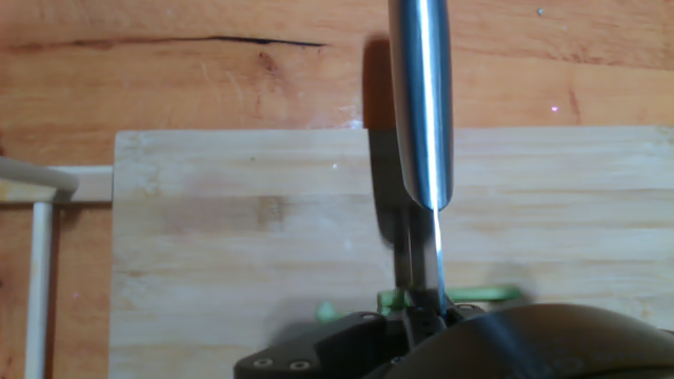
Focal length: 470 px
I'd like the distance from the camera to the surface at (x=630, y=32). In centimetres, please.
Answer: 29.3 centimeters
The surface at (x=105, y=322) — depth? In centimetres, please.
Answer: 26.0 centimeters
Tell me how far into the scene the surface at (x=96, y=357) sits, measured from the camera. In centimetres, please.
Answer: 25.8 centimeters
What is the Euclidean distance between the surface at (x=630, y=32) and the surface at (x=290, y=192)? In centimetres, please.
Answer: 23.0 centimeters
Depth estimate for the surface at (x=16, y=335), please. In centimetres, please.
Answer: 25.8 centimeters
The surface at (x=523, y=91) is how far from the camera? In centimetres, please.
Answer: 28.7 centimeters
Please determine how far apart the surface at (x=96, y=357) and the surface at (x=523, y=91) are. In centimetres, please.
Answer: 28.6 centimeters
